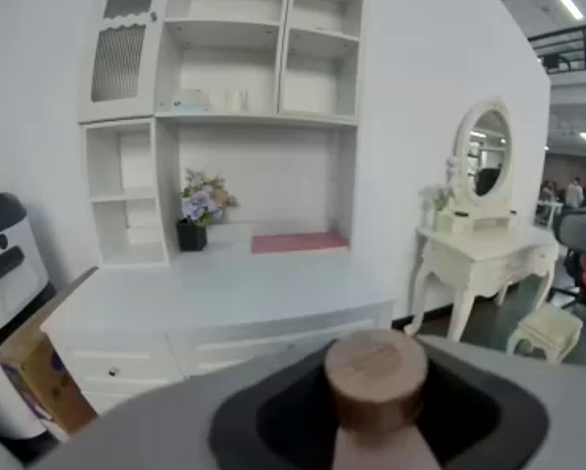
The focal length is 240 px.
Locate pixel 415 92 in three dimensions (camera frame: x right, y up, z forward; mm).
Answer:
(623, 786, 1039)

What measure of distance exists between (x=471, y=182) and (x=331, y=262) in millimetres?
1204

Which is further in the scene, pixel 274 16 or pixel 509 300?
pixel 509 300

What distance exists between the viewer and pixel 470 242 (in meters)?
1.06

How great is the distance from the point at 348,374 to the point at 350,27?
3.903 ft

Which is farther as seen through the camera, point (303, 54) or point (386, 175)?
point (386, 175)

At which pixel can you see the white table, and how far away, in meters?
(213,295), 0.758 meters

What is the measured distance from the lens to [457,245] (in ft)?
3.38

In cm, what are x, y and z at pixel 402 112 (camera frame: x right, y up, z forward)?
(55.3, 65.9, 107.2)

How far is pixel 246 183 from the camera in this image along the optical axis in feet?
3.76

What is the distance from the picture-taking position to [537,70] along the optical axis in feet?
3.33

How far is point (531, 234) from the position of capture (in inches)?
44.34

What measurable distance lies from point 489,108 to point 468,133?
265mm

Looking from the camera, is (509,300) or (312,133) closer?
(312,133)

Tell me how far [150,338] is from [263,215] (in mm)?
743

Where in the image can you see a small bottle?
[382,450]

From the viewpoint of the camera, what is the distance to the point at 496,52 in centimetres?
96.7

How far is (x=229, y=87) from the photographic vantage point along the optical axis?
38.67 inches

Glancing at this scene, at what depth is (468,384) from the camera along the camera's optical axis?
0.05 meters
